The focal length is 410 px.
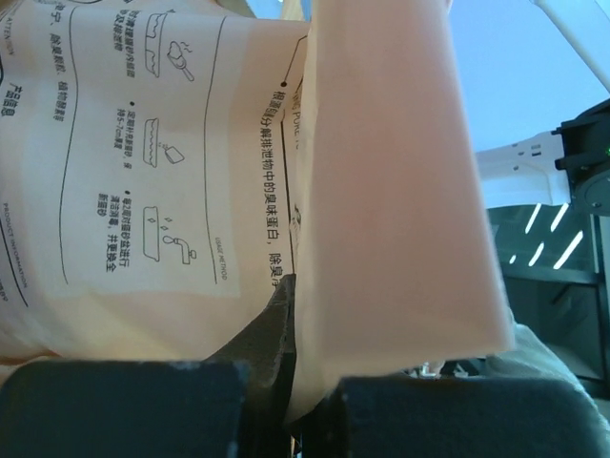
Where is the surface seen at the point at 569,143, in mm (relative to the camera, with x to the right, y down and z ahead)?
(257, -83, 399)

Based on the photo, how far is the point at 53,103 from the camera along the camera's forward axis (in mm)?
176

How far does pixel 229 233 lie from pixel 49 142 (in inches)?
3.33

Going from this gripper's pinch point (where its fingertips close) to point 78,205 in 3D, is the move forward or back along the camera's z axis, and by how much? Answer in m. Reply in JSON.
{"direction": "forward", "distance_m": 0.025}

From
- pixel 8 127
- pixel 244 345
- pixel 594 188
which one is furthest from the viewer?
pixel 594 188

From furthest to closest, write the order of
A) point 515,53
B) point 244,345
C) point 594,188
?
point 515,53, point 594,188, point 244,345

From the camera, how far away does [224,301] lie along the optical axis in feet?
0.59

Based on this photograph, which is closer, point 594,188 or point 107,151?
point 107,151

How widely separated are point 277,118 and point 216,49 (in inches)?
1.54

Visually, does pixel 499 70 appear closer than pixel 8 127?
No

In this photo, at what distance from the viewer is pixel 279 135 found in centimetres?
18.6

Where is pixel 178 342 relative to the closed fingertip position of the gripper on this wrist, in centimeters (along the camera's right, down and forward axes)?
(-5.3, 3.1, 3.0)

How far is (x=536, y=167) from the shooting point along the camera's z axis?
0.41m

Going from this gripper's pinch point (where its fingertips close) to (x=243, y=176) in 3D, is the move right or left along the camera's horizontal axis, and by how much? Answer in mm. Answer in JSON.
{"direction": "left", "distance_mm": 25}

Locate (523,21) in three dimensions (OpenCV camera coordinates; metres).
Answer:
(0.335, -0.318, 0.631)

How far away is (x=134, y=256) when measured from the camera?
6.99 inches

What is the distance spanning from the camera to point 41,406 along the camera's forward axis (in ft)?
0.10

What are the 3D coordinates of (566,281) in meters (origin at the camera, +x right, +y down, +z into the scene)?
(2.079, 0.413, 3.263)

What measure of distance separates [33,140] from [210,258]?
3.46 inches

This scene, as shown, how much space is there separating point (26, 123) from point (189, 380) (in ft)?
0.60

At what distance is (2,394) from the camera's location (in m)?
0.03

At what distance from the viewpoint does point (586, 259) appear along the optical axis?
3245 millimetres

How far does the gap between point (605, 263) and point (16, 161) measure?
3.87 m

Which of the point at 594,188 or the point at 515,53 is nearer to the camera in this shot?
the point at 594,188

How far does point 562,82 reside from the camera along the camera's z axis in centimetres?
69.8

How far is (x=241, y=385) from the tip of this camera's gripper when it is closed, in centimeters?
11.5

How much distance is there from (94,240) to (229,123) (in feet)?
0.26
